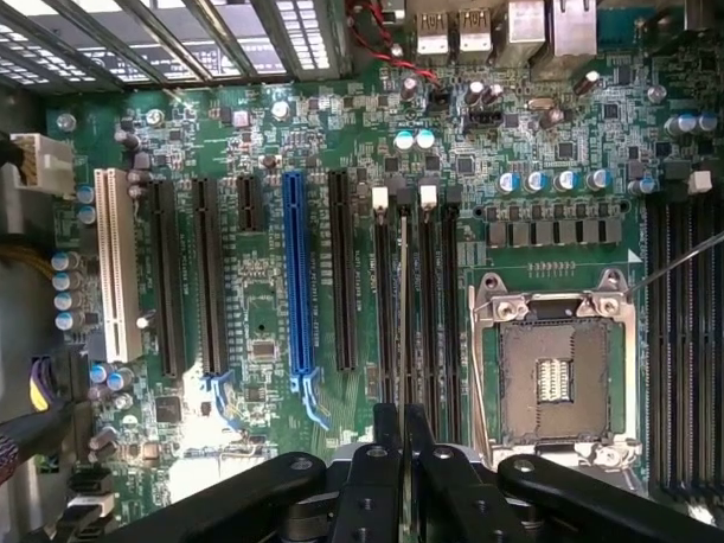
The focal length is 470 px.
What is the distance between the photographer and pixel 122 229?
0.206 metres

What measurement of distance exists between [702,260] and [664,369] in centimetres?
5.2

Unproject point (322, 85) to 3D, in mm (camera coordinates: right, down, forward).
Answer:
(-18, -85, 213)

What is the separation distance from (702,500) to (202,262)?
0.247m

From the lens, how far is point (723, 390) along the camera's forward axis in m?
0.210

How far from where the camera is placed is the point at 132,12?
5.86 inches

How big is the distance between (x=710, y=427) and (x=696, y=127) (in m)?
0.137

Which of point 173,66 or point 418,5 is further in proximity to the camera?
point 173,66

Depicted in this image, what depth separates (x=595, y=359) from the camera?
0.213 meters

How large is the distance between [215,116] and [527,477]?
7.64 inches

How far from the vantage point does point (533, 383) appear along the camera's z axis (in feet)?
0.703

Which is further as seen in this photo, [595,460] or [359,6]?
[595,460]

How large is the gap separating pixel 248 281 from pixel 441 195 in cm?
9.8

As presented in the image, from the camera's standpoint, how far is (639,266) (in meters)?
0.212

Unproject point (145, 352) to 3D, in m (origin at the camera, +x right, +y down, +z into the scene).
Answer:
(-0.103, 0.039, 0.220)

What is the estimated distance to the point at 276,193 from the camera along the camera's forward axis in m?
0.216

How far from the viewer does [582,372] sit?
213 mm

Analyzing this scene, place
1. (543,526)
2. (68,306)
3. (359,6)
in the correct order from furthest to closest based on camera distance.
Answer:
(68,306) > (359,6) > (543,526)

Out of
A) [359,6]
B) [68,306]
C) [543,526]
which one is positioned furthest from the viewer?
[68,306]

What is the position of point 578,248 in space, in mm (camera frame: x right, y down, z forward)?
(99, -11, 213)

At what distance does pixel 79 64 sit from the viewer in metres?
0.186

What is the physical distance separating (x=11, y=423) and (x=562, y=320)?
0.220 metres

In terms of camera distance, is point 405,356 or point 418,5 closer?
point 418,5
